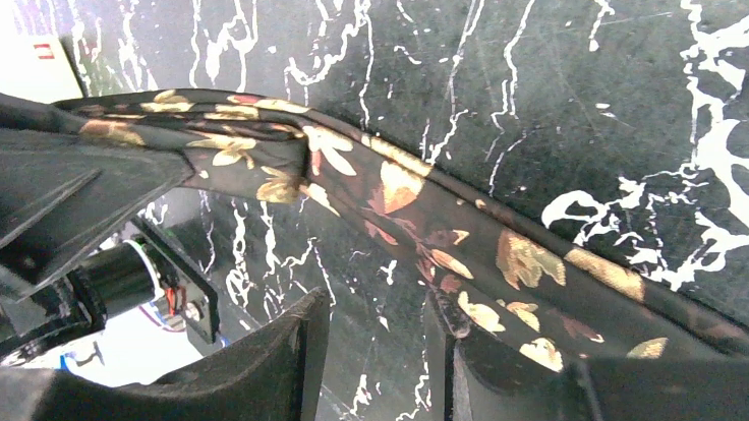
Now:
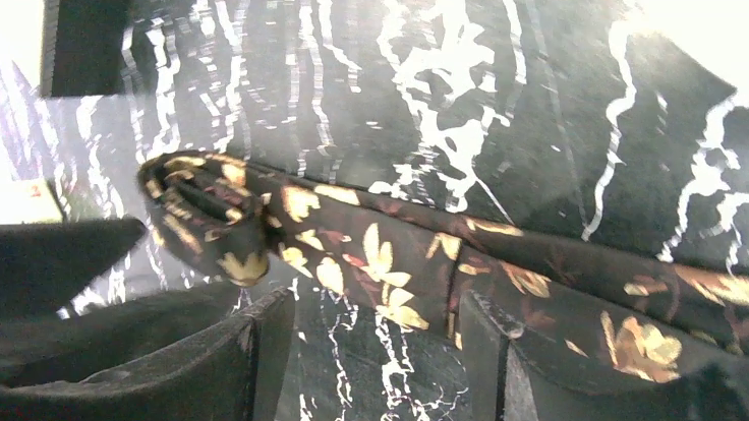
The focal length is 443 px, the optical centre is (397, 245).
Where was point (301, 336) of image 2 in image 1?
[383, 322]
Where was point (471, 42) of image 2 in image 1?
out of view
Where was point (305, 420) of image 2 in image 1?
[361, 399]
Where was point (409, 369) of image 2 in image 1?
hidden
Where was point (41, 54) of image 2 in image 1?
out of view
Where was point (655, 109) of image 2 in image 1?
out of view
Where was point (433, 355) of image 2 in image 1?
hidden
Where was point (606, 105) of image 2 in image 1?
out of view
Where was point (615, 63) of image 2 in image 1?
out of view
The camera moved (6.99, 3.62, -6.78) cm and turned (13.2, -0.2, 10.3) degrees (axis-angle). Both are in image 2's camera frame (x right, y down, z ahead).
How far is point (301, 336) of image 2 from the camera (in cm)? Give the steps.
Match in image 1: (383, 322)
Lens distortion: small
Corrected for the turn = (383, 322) rotated by (-13.2, 0.2, -10.3) degrees = (408, 434)
Parallax in x = 408 − 301 = 107 px
Pixels from centre = 408 − 397 = 11 px
Depth = (focal length × move right − pixels from centre × move ahead) / parallax = (443 × 6.99 − 11 × (-6.78)) / 107 = (3096.57 − (-74.58)) / 107 = 3171.15 / 107 = 29.6 cm
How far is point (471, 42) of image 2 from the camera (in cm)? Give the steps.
Match in image 1: out of view, so can't triangulate
Estimated depth ≈ 17.1 cm
